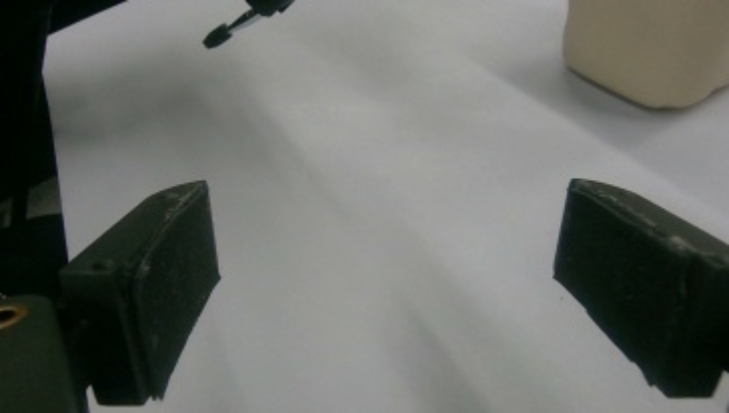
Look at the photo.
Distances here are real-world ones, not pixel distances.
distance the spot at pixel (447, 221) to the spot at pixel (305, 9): 28 centimetres
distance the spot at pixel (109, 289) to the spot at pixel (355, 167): 19 centimetres
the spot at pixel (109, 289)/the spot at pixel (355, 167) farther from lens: the spot at pixel (355, 167)
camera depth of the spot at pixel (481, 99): 26 centimetres
